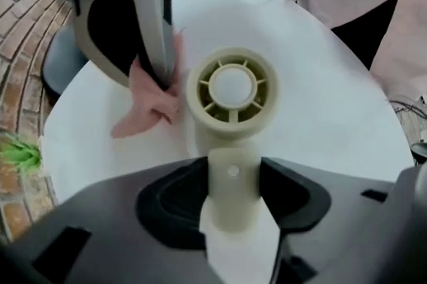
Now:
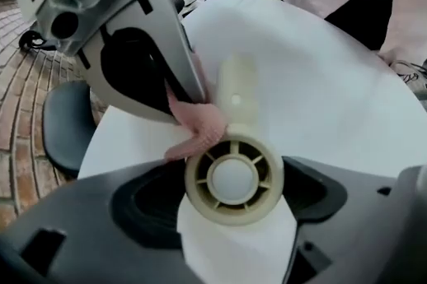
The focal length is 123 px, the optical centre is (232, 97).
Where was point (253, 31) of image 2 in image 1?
[247, 12]
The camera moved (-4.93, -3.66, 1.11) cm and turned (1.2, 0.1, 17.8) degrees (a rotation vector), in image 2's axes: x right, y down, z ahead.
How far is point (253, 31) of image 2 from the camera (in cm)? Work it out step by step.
In image 1: (247, 12)
Lens distortion: too large to triangulate
Depth by eye ≈ 16.7 cm
